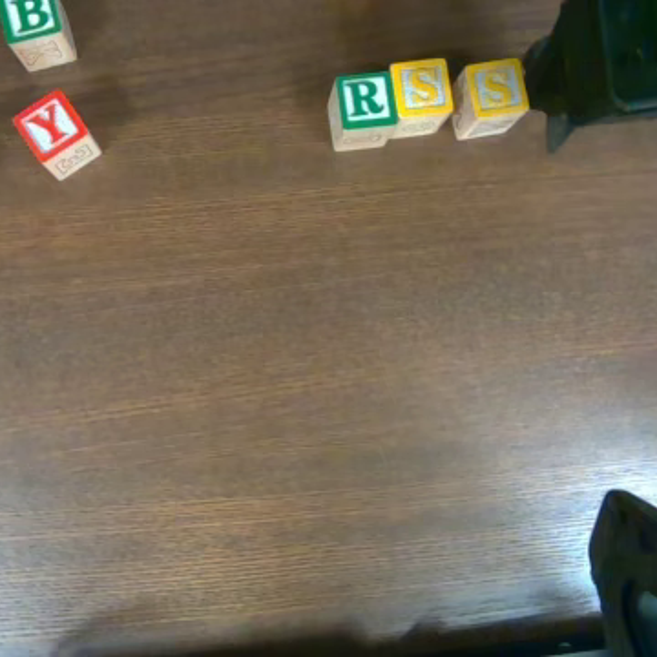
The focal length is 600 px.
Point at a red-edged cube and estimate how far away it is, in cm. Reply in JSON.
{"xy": [50, 125], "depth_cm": 30.8}
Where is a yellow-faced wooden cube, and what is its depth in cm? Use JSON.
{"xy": [491, 83], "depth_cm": 31.3}
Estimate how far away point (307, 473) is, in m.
0.33
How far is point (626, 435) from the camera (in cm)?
33.6
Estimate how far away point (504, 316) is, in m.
0.34
